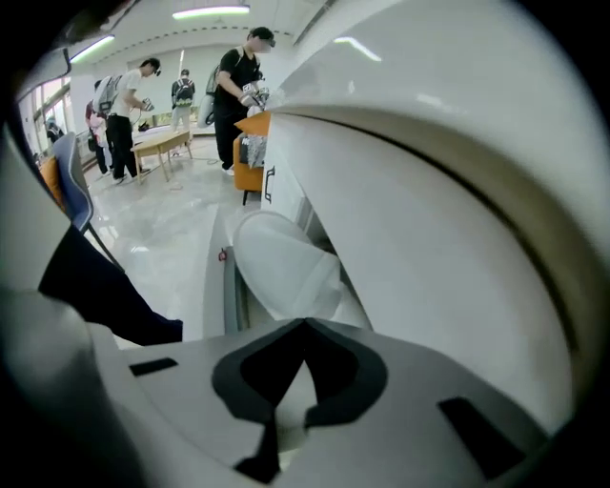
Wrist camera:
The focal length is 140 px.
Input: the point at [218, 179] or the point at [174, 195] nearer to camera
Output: The point at [174, 195]
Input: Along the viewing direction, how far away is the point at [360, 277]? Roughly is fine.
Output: About 10 cm
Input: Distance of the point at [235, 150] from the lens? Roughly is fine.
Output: About 83 cm
